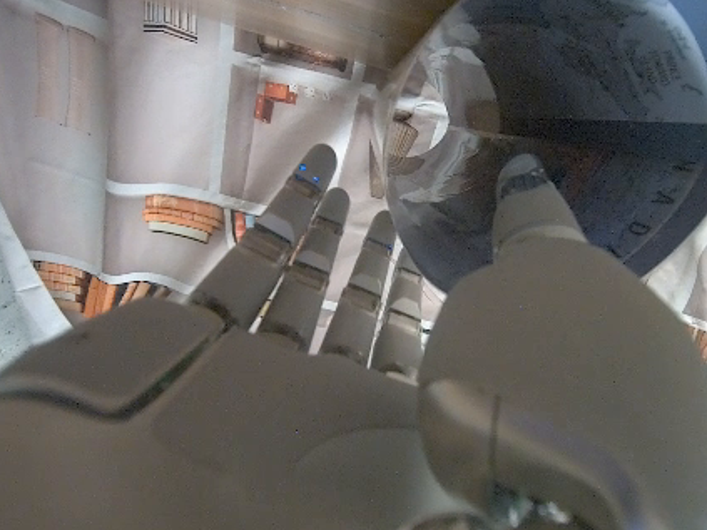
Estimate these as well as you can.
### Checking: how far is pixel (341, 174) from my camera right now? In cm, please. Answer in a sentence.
The estimated depth of pixel (341, 174) from the camera is 62.3 cm.

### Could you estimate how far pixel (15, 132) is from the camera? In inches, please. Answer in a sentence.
Pixel (15, 132) is at a depth of 23.7 in.

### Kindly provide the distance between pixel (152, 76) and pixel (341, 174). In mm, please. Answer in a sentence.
The vector from pixel (152, 76) to pixel (341, 174) has a length of 294 mm.

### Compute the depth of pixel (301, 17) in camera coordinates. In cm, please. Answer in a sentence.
From the viewpoint of this photo, pixel (301, 17) is 32.5 cm away.

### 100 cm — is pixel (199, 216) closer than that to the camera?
yep

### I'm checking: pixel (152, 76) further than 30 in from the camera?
nope

